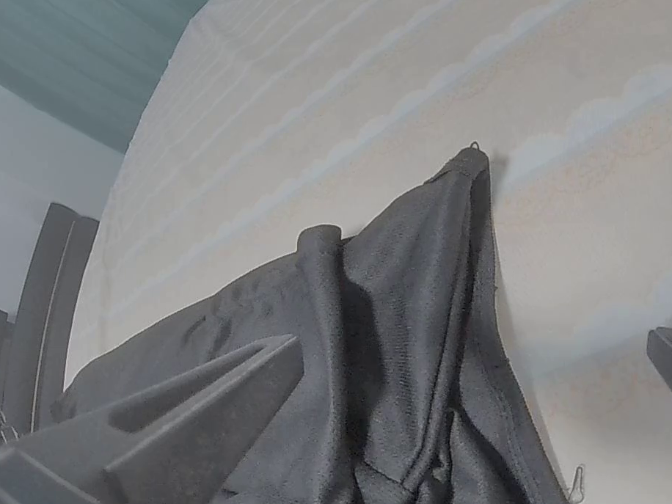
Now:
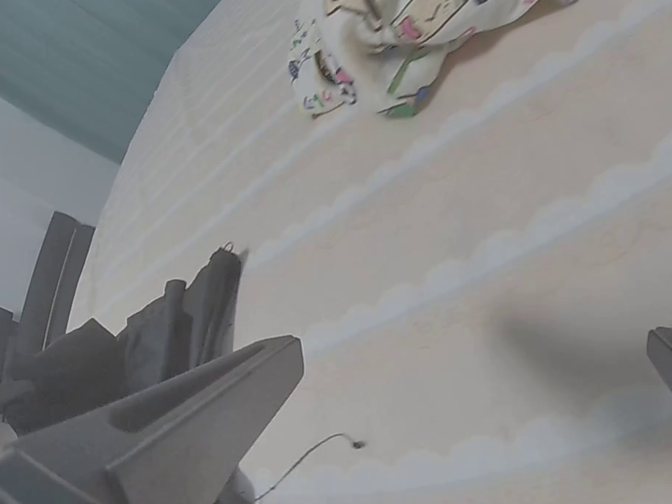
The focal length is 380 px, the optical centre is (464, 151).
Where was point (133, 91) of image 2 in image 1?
[140, 71]
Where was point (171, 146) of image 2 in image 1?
[218, 93]
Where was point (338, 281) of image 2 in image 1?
out of view
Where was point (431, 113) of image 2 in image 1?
out of view
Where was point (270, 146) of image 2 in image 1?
[456, 29]
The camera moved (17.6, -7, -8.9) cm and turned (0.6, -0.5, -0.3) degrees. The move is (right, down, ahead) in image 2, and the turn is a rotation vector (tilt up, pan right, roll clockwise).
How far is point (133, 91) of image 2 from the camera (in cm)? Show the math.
Match in image 1: (140, 71)
Lens distortion: too large to triangulate
Depth by eye ≈ 166.1 cm
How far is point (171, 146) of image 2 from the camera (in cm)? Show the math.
Match in image 1: (218, 93)
Lens distortion: too large to triangulate
Depth by eye ≈ 57.1 cm
